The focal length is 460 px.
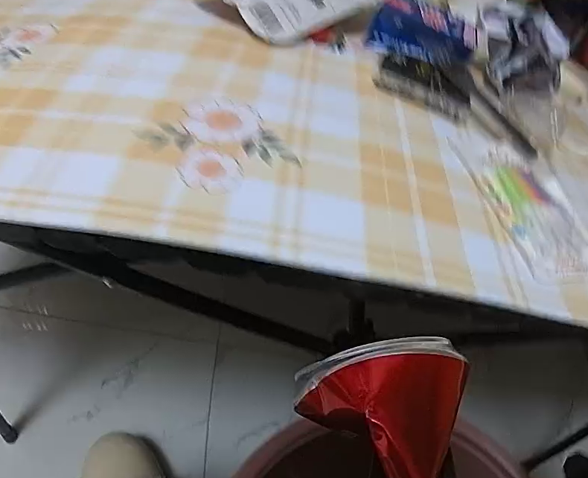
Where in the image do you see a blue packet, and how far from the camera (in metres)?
[420, 29], 0.315 metres

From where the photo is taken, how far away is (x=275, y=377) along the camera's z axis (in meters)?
0.681

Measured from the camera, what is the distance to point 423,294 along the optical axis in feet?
0.581

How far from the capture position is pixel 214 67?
257 mm

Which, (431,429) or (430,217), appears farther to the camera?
(430,217)

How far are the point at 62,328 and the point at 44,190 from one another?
576 mm

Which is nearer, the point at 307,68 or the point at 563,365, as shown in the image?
the point at 307,68

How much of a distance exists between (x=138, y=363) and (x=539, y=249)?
58.9 cm

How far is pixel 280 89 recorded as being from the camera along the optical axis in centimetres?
25.5

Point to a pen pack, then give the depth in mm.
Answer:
(525, 196), 250 mm

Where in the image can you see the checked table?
(41, 107)

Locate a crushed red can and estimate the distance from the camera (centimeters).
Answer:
(391,397), 10.3 centimeters

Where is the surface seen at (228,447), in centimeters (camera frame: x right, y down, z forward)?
(-10.1, 28.0, 59.0)

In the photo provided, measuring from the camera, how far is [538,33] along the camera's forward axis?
0.980ft

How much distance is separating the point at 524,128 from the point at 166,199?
0.275 meters

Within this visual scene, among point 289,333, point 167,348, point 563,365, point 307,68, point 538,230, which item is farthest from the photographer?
point 563,365

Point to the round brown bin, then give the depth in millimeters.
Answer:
[491, 464], 304 millimeters

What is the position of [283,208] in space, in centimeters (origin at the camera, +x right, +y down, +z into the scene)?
(-0.4, -1.2, 18.7)

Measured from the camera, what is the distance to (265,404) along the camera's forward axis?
0.647m

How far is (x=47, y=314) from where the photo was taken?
0.663m

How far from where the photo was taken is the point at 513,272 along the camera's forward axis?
0.199m

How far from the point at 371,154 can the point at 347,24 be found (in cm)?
17.0
